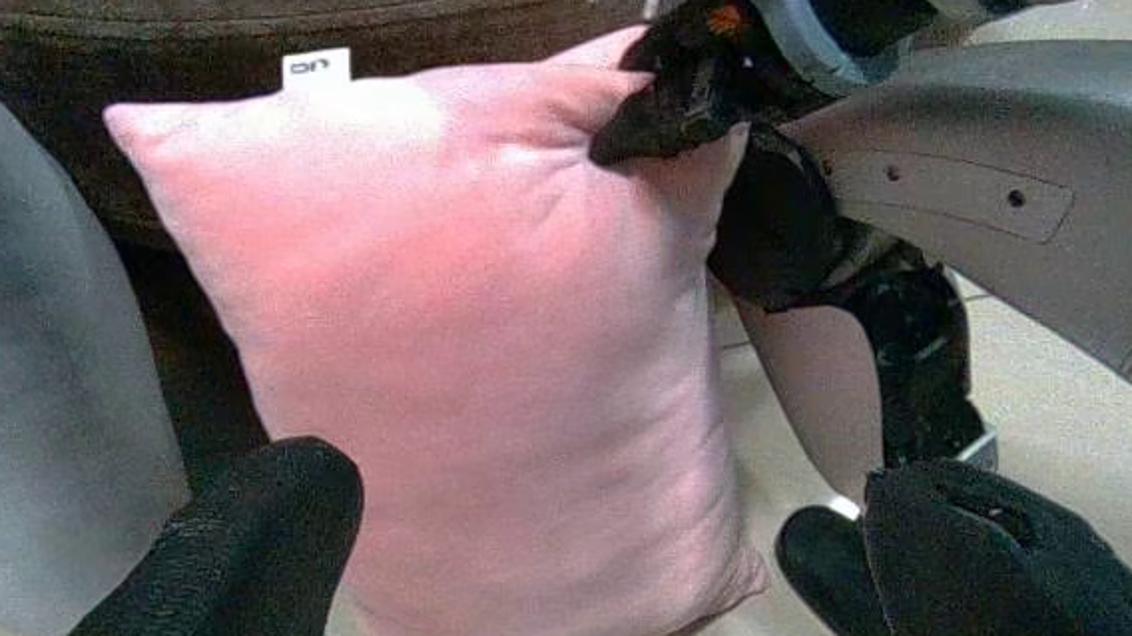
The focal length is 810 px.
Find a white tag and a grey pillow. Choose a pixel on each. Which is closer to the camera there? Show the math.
White tag: at (317, 68), depth ~ 32.9 cm
Grey pillow: at (38, 467), depth ~ 42.0 cm
Compare the depths: 32.9 < 42.0
Closer: white tag
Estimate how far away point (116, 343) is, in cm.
42.2
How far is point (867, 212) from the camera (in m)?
0.342
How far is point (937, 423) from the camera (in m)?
0.421
